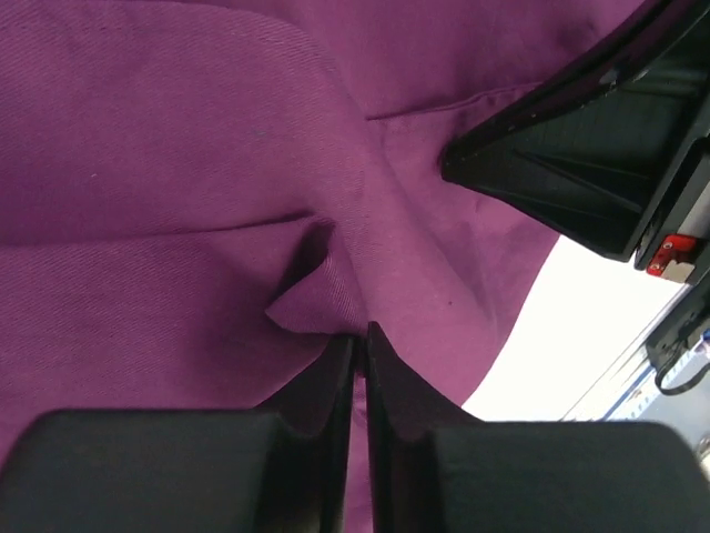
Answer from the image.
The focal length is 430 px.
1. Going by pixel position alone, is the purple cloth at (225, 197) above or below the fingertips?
above
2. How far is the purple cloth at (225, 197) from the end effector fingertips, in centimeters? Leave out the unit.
6.2
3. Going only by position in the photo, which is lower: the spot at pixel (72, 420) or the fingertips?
the spot at pixel (72, 420)
